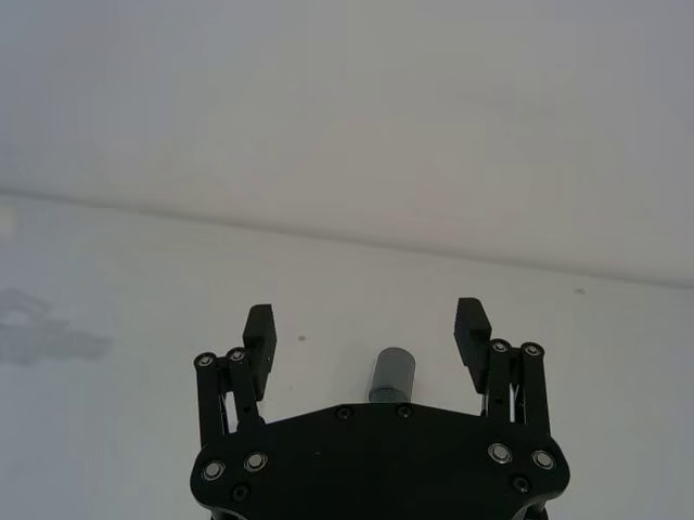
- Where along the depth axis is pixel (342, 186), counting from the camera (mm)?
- 415 mm.
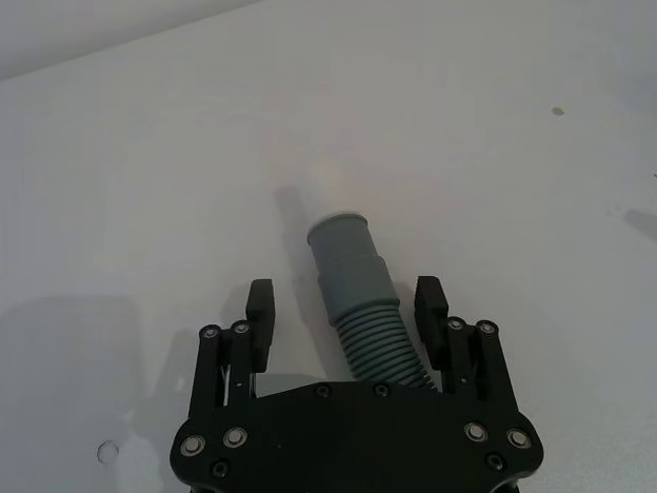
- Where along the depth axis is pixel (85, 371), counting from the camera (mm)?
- 168 mm.
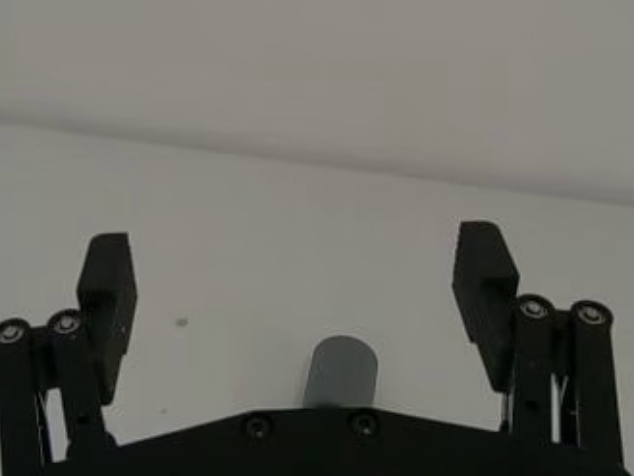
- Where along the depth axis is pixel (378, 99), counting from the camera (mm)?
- 424 mm.
